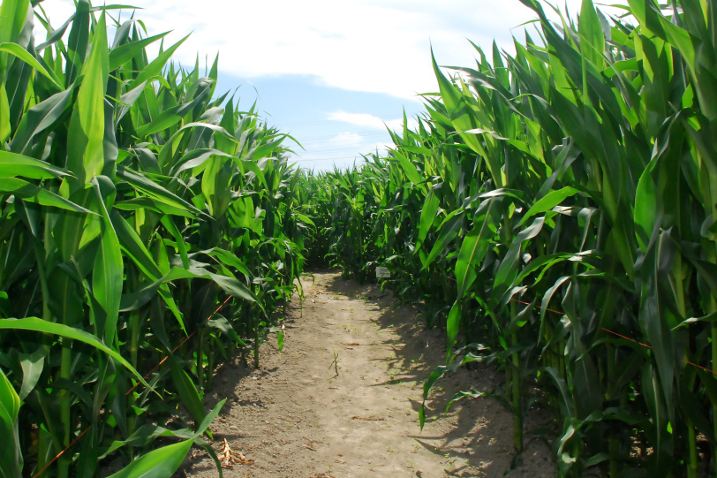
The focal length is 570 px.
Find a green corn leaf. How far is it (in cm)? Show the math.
Position in the image: (89, 112)
Opposite edges: (77, 188), (101, 16)
Span in pixels = √((101 - 77)² + (188 - 16)²) = 174 px
Real span ≈ 50.0 cm
Distance = focal length · real span / span in pixels = 570 · 50.0 / 174 = 163.8 cm
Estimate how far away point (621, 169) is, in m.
1.88
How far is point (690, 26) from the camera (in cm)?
166.7
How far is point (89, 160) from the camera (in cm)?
165.2
